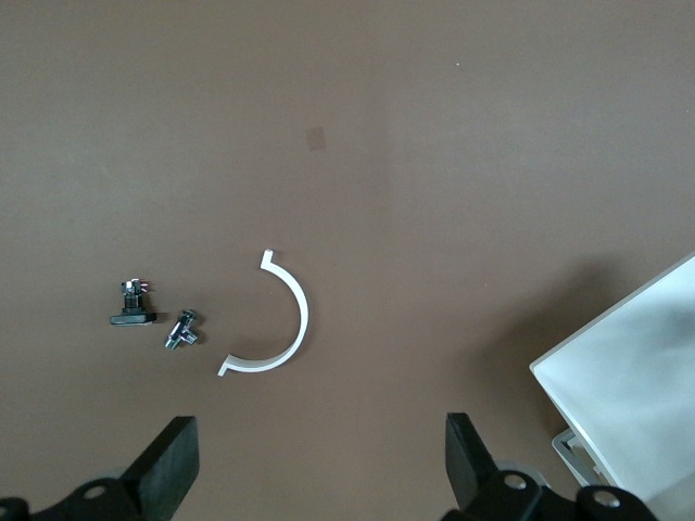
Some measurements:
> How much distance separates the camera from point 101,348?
621 mm
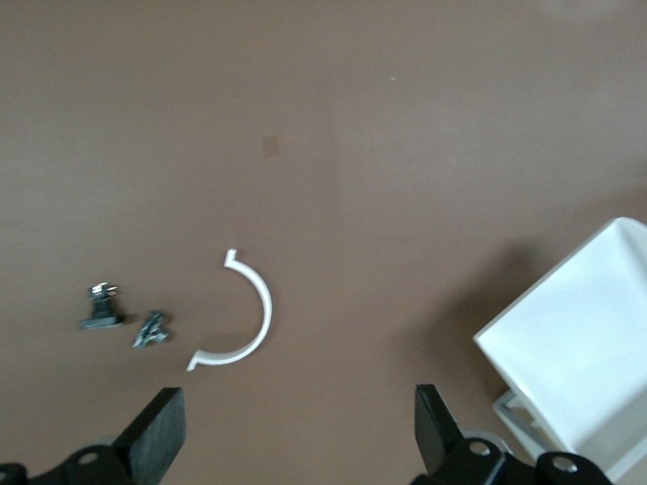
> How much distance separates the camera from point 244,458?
638 mm
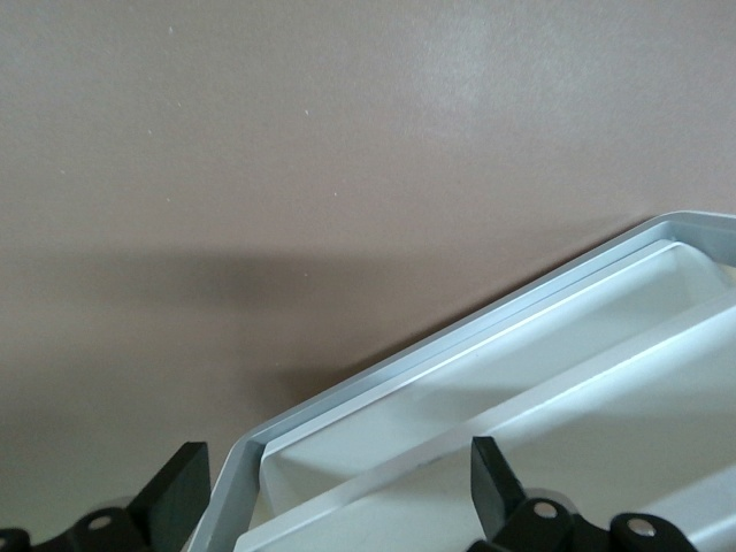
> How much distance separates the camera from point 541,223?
251 mm
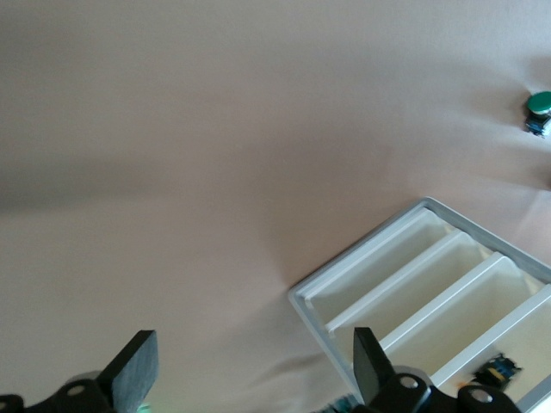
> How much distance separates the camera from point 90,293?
383 mm
